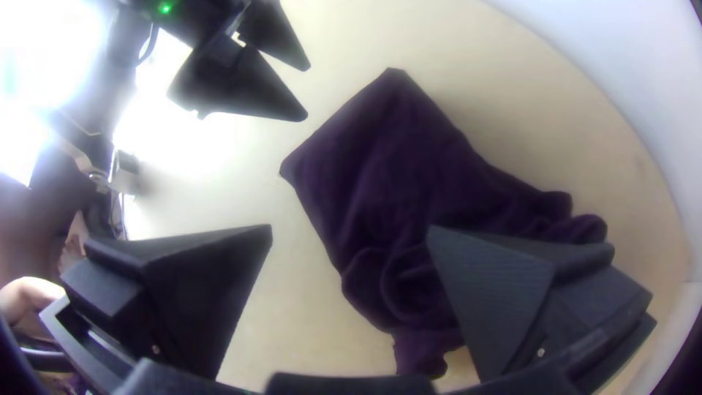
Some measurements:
1. Depth of the t-shirt located at [409, 183] from the viewer? Give it in meters. Digits only.
0.184
2. How far from the camera would you say the surface at [156, 55] is? Give it in meters. Digits only.
0.521
3. Which is farther away in this picture, the surface at [492, 216] or the surface at [523, 179]?
surface at [523, 179]
4. the camera and the surface at [244, 176] more than 0.5 meters apart?
no
5. Give me the direct distance from the t-shirt located at [409, 183] to the surface at [156, 55]. Give it in meters. Digits only.
0.792
6. Compute the depth of the surface at [190, 149] in camera coordinates. Give it in meters. Digits only.
0.346
7. Camera distance of the surface at [382, 101]? Give it in meters. Digits only.
0.216
